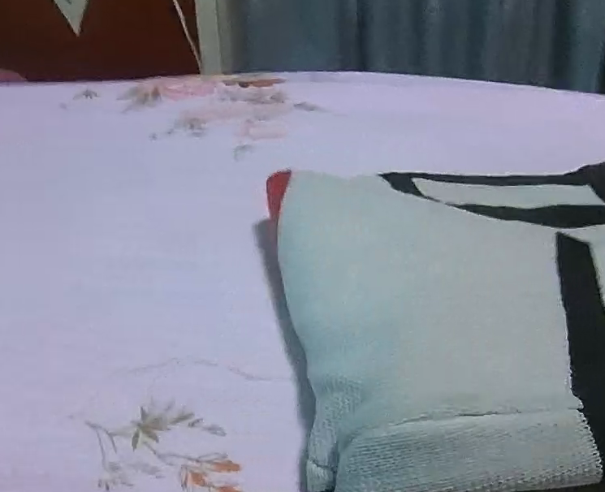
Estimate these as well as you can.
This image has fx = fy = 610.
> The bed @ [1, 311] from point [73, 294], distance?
Somewhere around 3.4 cm.
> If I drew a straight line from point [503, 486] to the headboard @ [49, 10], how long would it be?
Roughly 174.3 cm.
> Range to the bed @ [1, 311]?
That's 23.8 cm.
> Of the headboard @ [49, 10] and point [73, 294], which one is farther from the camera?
That would be the headboard @ [49, 10].
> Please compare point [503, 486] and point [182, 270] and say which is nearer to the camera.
I'd say point [503, 486].
